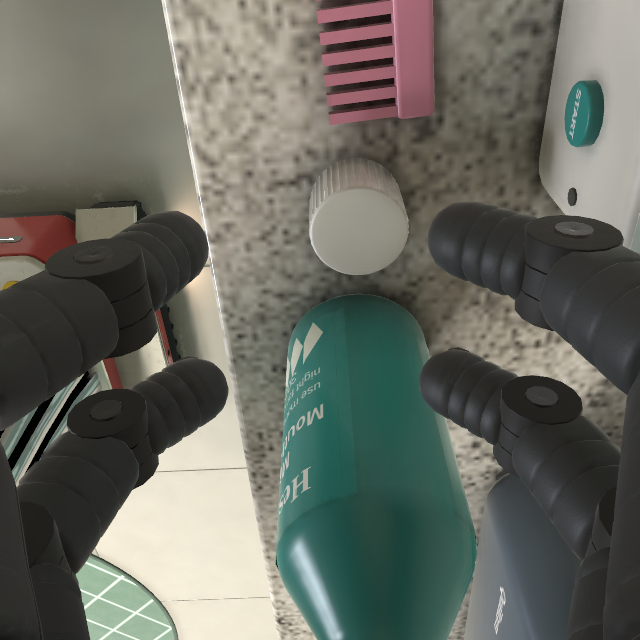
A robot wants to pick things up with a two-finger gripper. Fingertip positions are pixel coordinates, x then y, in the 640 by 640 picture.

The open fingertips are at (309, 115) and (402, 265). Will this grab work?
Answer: No

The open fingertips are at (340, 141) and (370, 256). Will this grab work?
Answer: No

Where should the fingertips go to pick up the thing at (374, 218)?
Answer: [[292, 199], [419, 204]]

